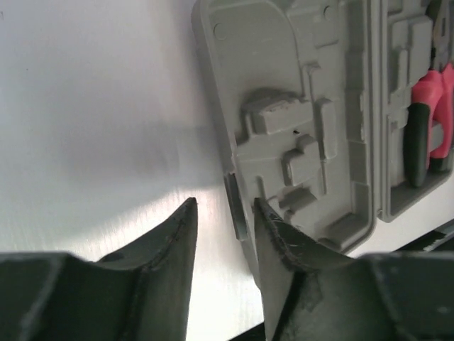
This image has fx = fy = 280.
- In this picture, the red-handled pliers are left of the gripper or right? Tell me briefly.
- Confirmed: right.
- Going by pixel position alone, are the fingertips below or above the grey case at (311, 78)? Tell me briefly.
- The fingertips appear below the grey case at (311, 78) in the image.
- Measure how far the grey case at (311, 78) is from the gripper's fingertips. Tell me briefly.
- Approximately 10.2 cm.
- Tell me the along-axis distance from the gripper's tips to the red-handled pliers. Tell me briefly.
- Roughly 11.8 cm ahead of the tips.
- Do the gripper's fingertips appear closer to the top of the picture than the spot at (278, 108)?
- No.
